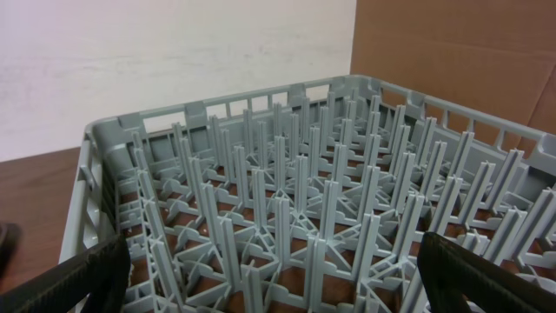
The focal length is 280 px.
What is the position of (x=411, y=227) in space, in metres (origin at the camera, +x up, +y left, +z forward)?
(-0.066, -0.125, 0.258)

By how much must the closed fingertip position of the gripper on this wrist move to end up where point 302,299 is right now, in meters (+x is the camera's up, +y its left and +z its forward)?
(-0.088, -0.024, 0.145)

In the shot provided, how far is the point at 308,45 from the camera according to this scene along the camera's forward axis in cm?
64.5

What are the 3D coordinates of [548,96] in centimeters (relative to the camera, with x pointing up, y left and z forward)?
(7.4, -34.1, 34.9)

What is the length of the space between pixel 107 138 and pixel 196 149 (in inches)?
5.10

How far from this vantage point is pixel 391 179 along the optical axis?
1.298ft

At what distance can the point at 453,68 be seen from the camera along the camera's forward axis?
18.04 inches

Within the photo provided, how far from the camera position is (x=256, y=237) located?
0.306 meters

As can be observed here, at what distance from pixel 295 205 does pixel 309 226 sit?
0.031m

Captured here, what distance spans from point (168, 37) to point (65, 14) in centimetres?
15.4

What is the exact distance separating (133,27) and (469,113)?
0.551 metres

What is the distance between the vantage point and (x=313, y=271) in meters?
0.217

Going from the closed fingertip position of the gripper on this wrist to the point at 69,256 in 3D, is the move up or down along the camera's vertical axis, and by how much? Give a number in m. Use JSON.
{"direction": "down", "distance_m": 0.033}

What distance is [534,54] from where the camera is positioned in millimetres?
356

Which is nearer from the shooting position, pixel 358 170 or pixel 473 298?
pixel 473 298

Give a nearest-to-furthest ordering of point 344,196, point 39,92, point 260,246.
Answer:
1. point 260,246
2. point 344,196
3. point 39,92

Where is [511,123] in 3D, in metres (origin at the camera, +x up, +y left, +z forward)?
(0.040, -0.297, 0.351)

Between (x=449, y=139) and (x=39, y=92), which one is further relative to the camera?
(x=39, y=92)

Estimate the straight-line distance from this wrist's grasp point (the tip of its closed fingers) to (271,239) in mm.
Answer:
214

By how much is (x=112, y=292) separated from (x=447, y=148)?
17.94 inches

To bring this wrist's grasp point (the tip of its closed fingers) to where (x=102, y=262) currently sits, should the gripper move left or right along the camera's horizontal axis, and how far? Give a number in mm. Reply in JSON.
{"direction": "left", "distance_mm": 47}

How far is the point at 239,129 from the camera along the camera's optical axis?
452 mm

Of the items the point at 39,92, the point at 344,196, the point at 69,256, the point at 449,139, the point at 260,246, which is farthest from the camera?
the point at 39,92

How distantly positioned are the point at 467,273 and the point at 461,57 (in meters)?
0.484

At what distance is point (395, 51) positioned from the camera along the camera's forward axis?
1.862ft

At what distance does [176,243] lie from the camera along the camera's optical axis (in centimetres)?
30.6

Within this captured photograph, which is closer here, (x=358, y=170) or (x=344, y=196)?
(x=344, y=196)
